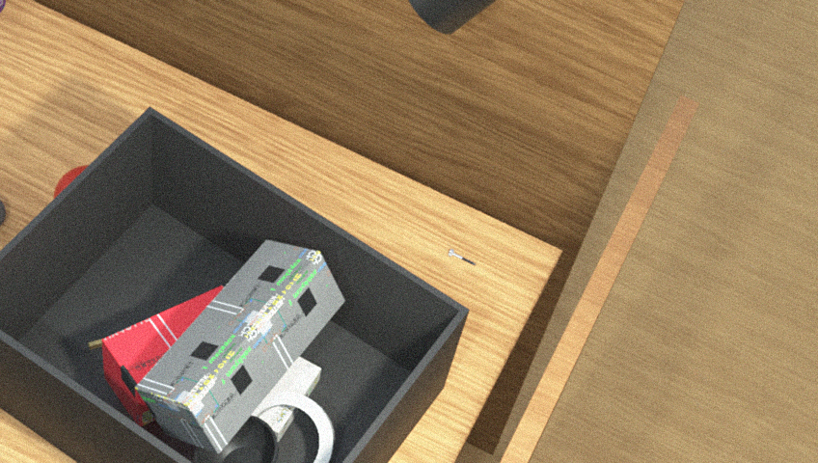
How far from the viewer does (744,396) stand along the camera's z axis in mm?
2617

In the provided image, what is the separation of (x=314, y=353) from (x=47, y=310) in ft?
0.951

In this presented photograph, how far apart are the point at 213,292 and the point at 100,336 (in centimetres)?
14.5

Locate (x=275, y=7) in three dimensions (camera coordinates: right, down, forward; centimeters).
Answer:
(-16.6, -27.9, 186.7)

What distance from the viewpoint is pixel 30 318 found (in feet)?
5.179

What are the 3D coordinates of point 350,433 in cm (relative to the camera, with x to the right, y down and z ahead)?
(-6.1, 21.2, 157.5)

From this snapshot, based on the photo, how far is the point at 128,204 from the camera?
5.379 ft

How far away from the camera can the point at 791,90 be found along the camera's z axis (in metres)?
3.025

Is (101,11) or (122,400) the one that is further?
(101,11)

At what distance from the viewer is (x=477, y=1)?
1.547m

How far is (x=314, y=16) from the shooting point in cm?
184.7

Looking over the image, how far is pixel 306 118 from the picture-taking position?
2013mm

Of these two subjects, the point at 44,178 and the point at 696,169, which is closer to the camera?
the point at 44,178

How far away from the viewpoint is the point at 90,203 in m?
1.550

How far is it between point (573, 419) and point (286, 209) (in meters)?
1.143

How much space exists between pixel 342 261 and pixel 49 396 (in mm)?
323

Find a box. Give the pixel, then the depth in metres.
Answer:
(241, 345), 1.405 metres

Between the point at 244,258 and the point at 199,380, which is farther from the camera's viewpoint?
the point at 244,258
